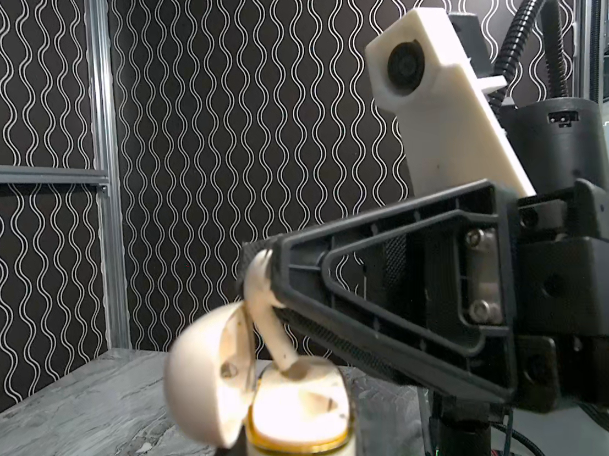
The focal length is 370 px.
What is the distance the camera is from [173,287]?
3.035 feet

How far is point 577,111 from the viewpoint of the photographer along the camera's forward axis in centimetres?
18.4

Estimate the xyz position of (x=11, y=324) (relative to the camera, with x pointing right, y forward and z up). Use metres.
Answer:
(-0.563, 0.716, -0.173)

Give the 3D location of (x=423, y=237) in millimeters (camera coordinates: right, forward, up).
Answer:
(41, 128, -3)

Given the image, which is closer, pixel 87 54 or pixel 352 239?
pixel 352 239

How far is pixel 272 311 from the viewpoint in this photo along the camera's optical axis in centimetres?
10.2

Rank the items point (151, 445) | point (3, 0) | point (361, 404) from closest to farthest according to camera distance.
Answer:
point (151, 445), point (361, 404), point (3, 0)

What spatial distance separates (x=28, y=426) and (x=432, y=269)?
757 millimetres

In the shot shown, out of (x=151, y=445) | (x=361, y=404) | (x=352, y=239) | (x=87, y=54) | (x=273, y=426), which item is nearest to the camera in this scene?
(x=273, y=426)

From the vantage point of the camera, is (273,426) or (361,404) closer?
(273,426)

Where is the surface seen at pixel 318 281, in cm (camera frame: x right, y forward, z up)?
(0.4, 9.9, -1.3)

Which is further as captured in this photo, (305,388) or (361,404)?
(361,404)

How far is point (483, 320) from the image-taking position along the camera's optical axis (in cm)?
11.5

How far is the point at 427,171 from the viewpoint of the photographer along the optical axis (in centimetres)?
16.7

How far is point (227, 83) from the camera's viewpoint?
2.699ft

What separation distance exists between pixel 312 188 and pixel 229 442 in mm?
732

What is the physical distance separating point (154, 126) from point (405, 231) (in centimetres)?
90.7

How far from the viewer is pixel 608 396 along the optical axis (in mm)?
107

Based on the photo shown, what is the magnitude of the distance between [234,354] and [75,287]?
3.060 ft

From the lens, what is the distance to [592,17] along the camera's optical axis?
0.615 m

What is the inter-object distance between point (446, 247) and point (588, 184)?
4.7cm

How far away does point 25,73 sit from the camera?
74.3cm
